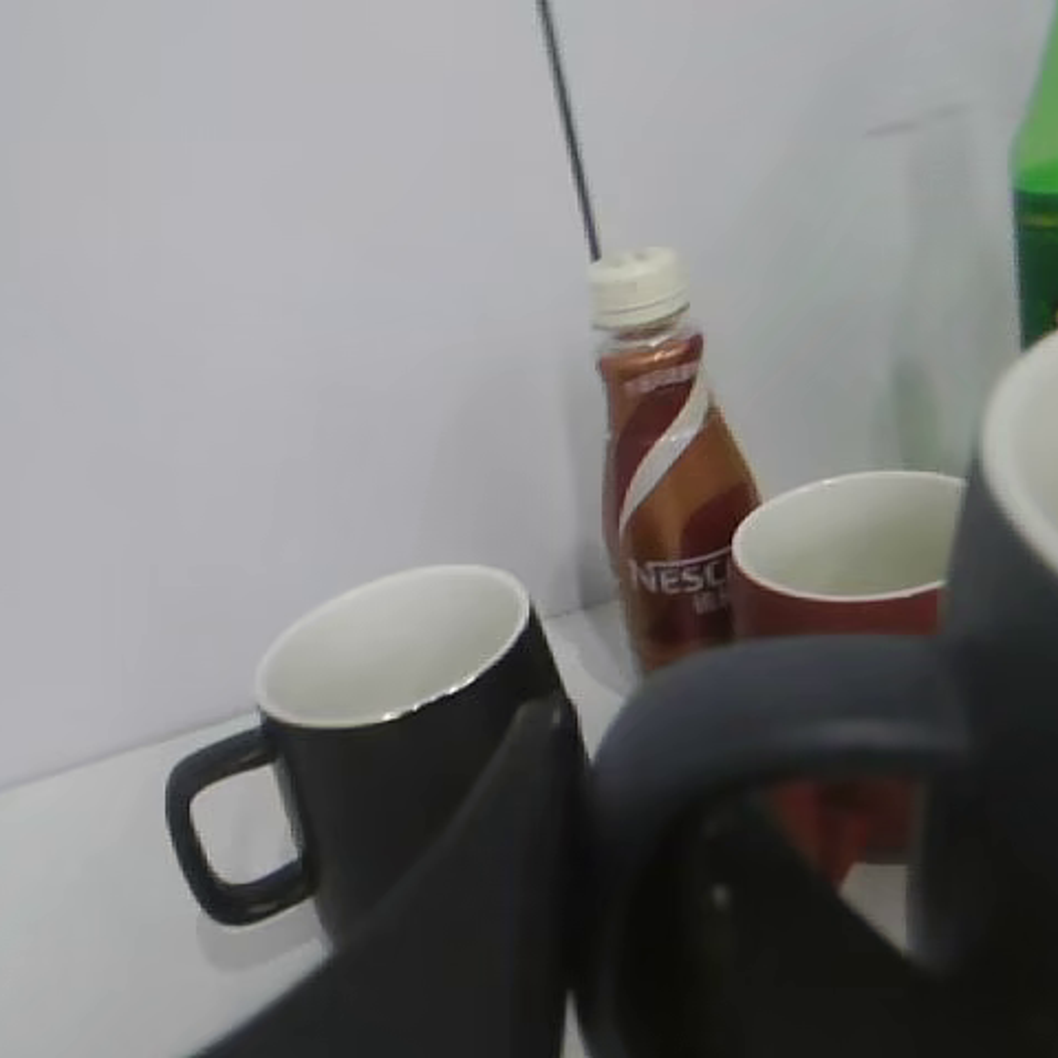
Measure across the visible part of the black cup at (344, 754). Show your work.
Real size ≈ 12.4 cm
Opposite edges: (206, 909), (506, 574)
Size in pixels = √((506 - 206)² + (909 - 574)²) = 450 px
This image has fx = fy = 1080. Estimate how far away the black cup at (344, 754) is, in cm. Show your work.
Depth = focal length × real size / size in pixels = 1080 × 12.4 / 450 = 29.8 cm
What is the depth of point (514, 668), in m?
0.291
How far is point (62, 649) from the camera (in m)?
0.437
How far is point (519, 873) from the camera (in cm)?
8.3
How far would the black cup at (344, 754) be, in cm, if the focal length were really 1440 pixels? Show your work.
Depth = focal length × real size / size in pixels = 1440 × 12.4 / 450 = 39.7 cm
